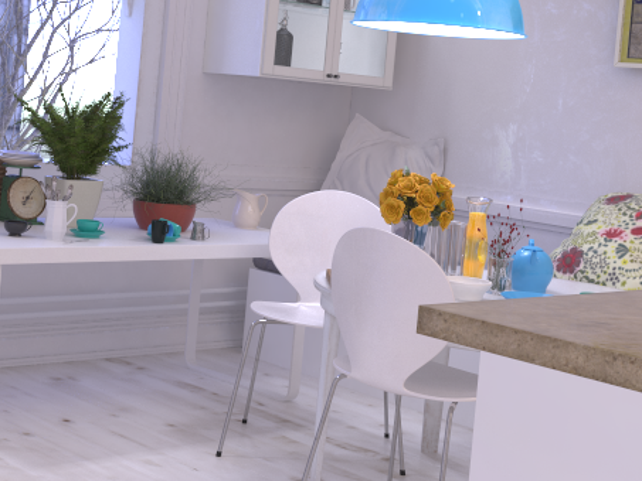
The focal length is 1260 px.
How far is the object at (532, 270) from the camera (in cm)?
386.7
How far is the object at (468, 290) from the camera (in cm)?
357.9
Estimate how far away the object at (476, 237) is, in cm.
394.1
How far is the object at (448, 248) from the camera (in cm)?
388.8
